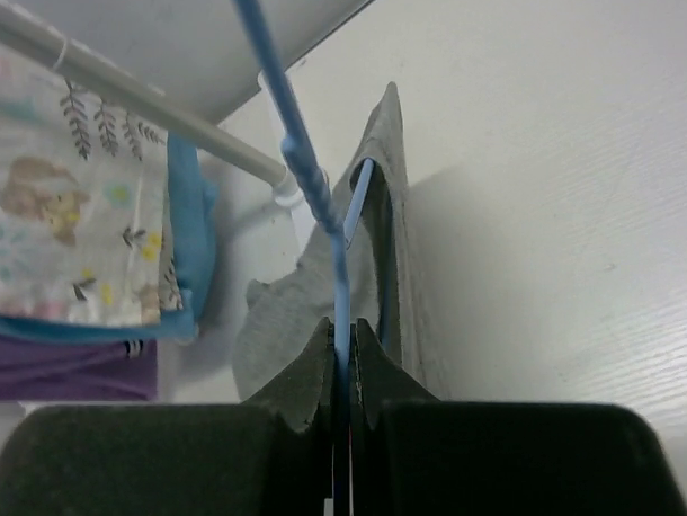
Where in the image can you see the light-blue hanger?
[319,194]

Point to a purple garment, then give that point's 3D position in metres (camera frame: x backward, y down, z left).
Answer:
[67,367], at (-0.428, 0.107, 0.269)

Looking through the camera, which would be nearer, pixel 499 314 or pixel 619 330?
pixel 619 330

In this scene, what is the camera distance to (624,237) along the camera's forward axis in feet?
0.988

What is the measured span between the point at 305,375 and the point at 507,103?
1.182 feet

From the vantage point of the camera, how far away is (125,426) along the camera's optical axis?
0.109 feet

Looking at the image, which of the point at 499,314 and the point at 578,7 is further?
the point at 578,7

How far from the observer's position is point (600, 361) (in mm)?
289

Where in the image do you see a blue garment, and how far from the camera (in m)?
[189, 233], 0.445 m

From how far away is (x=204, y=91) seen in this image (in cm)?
64.5

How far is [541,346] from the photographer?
1.025ft

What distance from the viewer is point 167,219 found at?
419mm

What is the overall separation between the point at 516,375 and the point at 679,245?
136mm

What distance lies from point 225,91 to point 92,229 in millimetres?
369

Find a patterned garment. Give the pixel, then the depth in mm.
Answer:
(61,233), 338 mm

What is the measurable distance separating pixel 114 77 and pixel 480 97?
0.301 metres

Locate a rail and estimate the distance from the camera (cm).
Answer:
[149, 104], 34.0 cm

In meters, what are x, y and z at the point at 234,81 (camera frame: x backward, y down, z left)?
(-0.641, -0.256, 0.158)

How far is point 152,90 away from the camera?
342mm

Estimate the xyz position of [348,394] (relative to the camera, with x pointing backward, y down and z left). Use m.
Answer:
(-0.088, 0.027, -0.001)

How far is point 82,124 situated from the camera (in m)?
0.370

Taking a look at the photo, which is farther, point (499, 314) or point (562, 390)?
point (499, 314)
